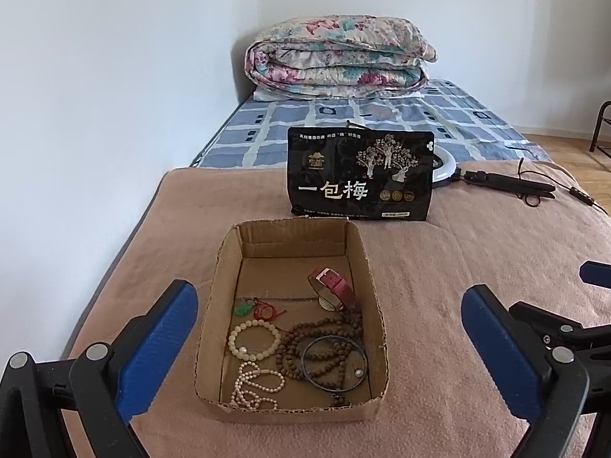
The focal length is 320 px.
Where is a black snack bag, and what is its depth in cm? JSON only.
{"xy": [360, 175], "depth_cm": 51.7}
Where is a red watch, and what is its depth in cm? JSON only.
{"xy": [333, 285], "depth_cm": 34.3}
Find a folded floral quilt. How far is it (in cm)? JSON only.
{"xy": [338, 55], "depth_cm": 115.2}
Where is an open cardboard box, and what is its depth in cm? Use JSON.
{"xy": [216, 282], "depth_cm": 34.4}
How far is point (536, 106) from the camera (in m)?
1.717
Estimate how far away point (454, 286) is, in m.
0.402
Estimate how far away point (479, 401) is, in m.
0.256
